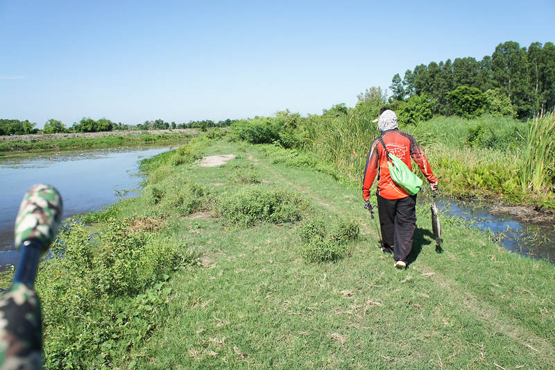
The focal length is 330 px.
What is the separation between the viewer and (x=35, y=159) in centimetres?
2767

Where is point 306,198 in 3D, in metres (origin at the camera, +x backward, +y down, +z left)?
(-8.10, 0.34, -0.71)

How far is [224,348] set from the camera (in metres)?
3.11

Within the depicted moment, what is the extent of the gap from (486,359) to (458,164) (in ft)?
28.2

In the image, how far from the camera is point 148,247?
15.3 feet

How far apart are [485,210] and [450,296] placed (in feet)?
18.4

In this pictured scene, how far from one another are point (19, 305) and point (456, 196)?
10.8 m

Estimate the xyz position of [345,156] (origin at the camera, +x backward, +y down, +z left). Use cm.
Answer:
(-1234, -105, -252)

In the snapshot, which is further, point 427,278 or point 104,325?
point 427,278

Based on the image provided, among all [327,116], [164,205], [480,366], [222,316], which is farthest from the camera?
[327,116]

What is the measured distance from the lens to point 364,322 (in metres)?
3.45

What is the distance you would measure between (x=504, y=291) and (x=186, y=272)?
12.9 feet

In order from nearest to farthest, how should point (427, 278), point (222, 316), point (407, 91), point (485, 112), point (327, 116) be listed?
point (222, 316) → point (427, 278) → point (327, 116) → point (485, 112) → point (407, 91)

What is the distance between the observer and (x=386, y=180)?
14.8 ft

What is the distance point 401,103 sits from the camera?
102 ft

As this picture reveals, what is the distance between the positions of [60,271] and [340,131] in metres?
10.2

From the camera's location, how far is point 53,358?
2.94 metres

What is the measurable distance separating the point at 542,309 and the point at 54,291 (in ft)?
17.1

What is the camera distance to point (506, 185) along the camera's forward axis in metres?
8.92

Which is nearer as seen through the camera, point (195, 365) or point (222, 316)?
point (195, 365)

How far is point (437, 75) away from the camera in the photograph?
47812mm

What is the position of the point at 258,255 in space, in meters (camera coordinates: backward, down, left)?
(-5.07, 1.06, 0.29)

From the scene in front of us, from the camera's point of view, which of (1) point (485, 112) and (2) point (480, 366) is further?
(1) point (485, 112)
